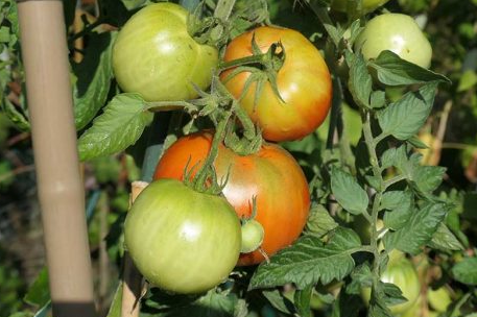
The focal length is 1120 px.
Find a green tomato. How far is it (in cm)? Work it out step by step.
Position in the image: (182, 237)
Edges: (134, 202), (230, 271)
Size in pixels = √((230 − 134)² + (271 − 202)²) = 118 px
Physical size ≈ 5.4 cm
Distance from the camera = focal length × physical size / size in pixels = 1120 × 5.4 / 118 = 51.3 cm
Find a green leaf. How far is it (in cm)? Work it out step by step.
Position in the image: (310, 262)
Edges: (251, 282), (360, 244)
Size in pixels = √((360 − 251)² + (282 − 244)²) = 115 px
Physical size ≈ 5.6 cm
Distance from the camera = focal length × physical size / size in pixels = 1120 × 5.6 / 115 = 54.5 cm
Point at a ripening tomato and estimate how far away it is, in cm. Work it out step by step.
Position in the image: (247, 184)
Edges: (176, 142), (306, 219)
Size in pixels = √((306 − 176)² + (219 − 142)²) = 151 px
Physical size ≈ 7.5 cm
Distance from the camera = focal length × physical size / size in pixels = 1120 × 7.5 / 151 = 55.6 cm
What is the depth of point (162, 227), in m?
0.511
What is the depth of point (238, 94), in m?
0.572
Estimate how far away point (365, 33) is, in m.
0.585
